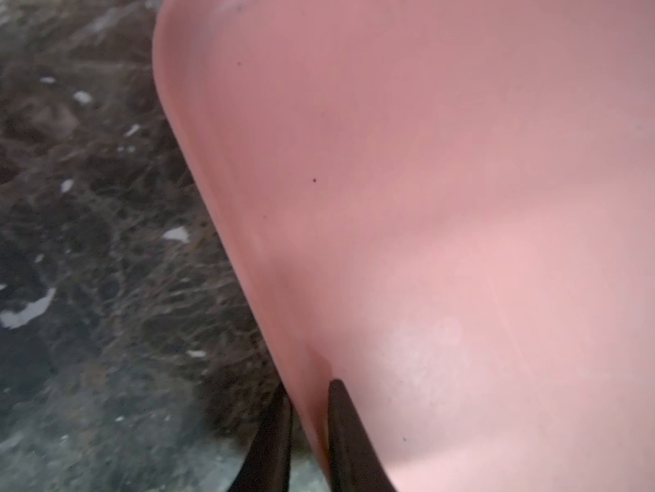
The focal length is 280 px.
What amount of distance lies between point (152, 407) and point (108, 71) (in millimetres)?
111

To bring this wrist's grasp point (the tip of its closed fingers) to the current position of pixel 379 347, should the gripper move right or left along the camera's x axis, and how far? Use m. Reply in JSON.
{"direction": "right", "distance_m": 0.026}

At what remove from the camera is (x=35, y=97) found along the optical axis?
0.284 feet

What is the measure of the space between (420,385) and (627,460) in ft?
0.240

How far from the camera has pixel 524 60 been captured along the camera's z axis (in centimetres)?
9.8

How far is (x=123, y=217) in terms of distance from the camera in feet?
0.300

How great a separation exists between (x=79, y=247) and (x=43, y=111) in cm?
4.6

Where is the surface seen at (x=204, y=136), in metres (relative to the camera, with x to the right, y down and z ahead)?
(-0.044, -0.036, 0.093)

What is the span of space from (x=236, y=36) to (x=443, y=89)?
0.245 ft

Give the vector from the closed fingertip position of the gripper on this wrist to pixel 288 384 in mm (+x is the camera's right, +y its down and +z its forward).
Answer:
(-5, -4, 1)

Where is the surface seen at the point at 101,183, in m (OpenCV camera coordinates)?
(-0.079, -0.020, 0.090)

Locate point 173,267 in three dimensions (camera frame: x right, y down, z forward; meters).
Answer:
(-0.054, 0.007, 0.093)

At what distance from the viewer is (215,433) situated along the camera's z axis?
0.097 m

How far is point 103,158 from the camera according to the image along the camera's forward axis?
9.0 centimetres

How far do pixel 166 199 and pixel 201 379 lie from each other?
61mm

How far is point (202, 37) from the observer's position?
9.3 cm

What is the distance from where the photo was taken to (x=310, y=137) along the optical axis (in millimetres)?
95

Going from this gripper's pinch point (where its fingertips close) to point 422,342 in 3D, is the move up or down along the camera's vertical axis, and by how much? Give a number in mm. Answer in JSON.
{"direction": "up", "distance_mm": 17}

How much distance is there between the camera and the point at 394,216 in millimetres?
97

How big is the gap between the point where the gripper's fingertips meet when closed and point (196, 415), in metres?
0.039

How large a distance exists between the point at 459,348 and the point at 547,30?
10.6 centimetres

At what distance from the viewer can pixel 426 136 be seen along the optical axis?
0.318 feet
